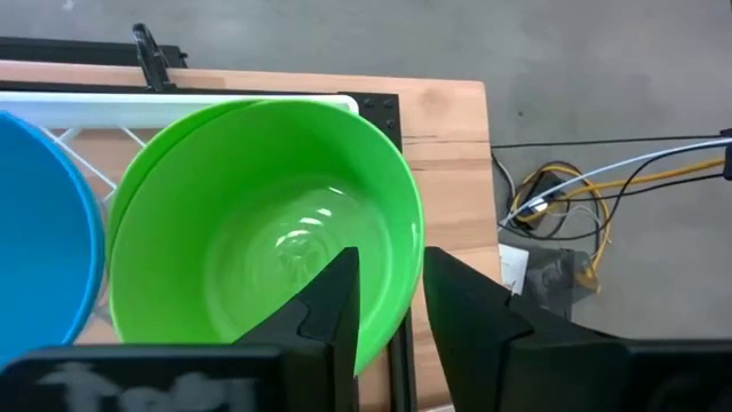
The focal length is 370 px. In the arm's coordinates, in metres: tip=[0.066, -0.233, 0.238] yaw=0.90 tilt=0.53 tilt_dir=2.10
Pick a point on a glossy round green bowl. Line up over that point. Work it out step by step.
Glossy round green bowl: pixel (265, 223)
Where the gripper would land: (365, 264)
Gap right in the image ≈ -0.043 m
Gap up in the image ≈ 0.018 m
Image right, in the arm's axes = (cos(yaw), sin(yaw)) = (cos(0.90), sin(0.90)) = (0.622, 0.783)
Image up, in the arm's axes = (-sin(yaw), cos(yaw)) = (-0.783, 0.622)
Move = gap right × image right + gap up × image up = -0.043 × (0.622, 0.783) + 0.018 × (-0.783, 0.622) = (-0.041, -0.022) m
Goal = tip + move = (0.066, -0.233) + (-0.041, -0.022) = (0.025, -0.255) m
Distance to move = √((-0.041)² + (-0.022)²) = 0.047 m
Lined up already (within 0.02 m)? 0.047 ≥ 0.02, so no
